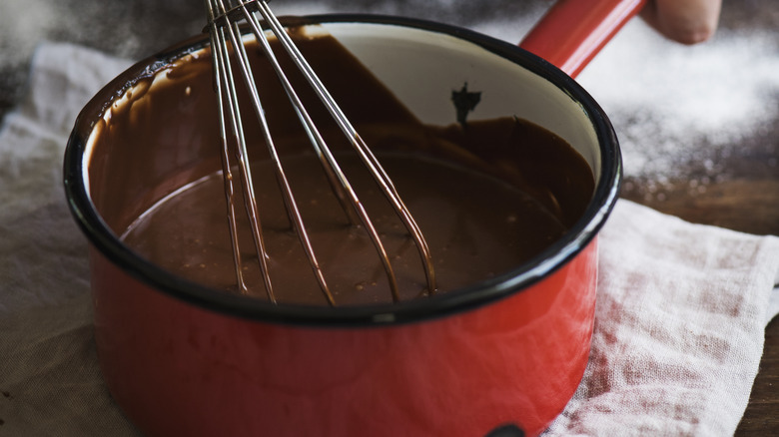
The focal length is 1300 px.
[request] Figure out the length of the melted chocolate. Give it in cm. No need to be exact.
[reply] About 14 cm
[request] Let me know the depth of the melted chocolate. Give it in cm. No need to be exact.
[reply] About 40 cm
